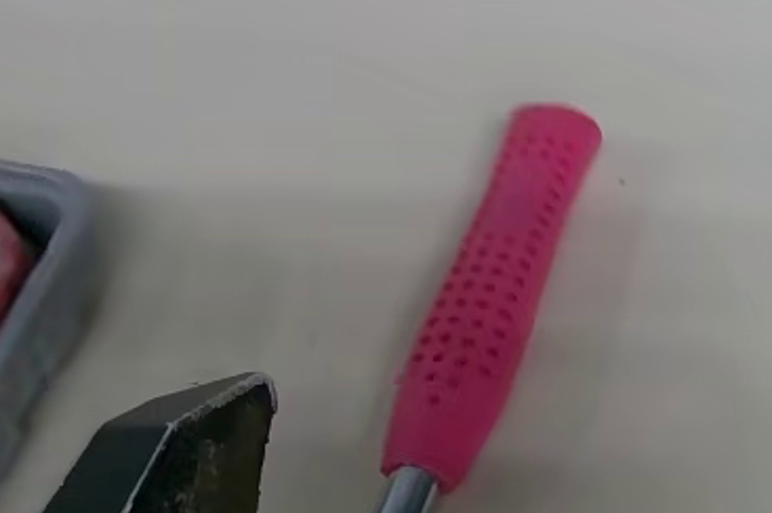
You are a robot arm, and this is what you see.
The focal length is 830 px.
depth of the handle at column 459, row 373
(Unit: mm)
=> 159 millimetres
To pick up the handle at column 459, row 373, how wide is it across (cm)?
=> 2.0 centimetres
